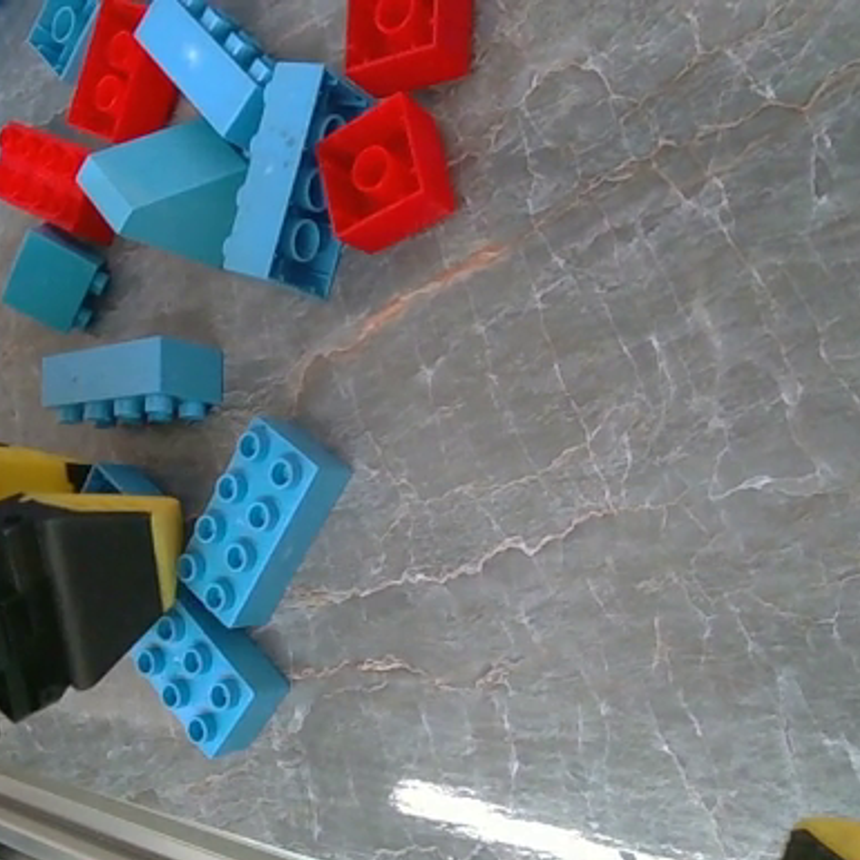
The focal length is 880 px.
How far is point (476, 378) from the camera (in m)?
0.257
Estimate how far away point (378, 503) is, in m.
0.276
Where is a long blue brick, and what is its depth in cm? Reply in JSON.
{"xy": [280, 240], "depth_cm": 26.2}
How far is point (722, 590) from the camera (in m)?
0.217
